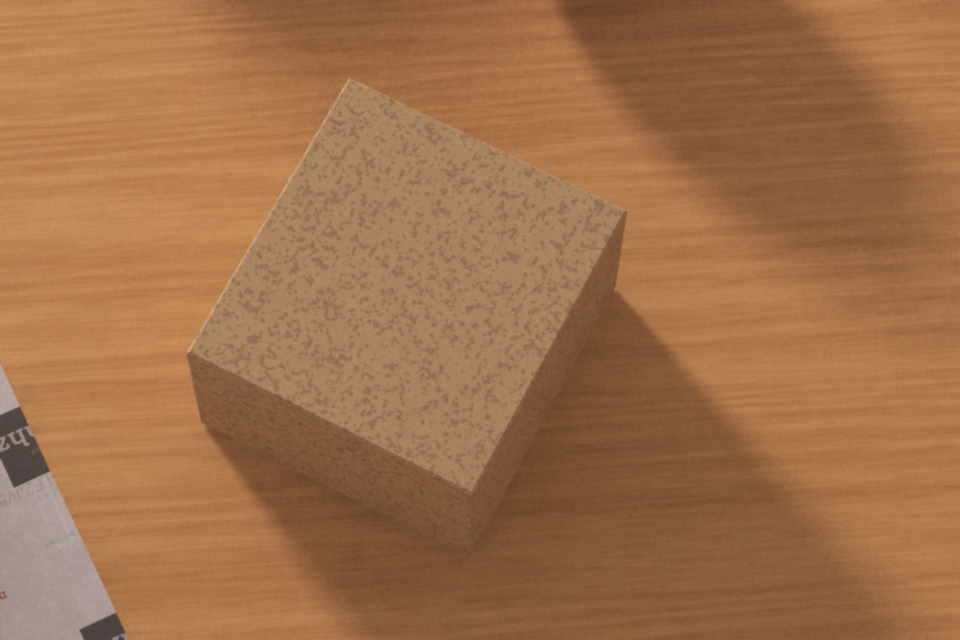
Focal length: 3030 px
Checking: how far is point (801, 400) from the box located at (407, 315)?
around 0.148m
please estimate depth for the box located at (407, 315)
around 0.951m
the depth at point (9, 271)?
around 1.027m
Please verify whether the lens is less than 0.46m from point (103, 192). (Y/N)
N
